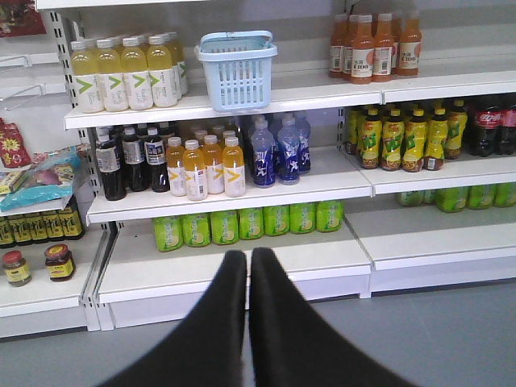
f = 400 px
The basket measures 6.6 in across.
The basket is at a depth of 38.8 in.
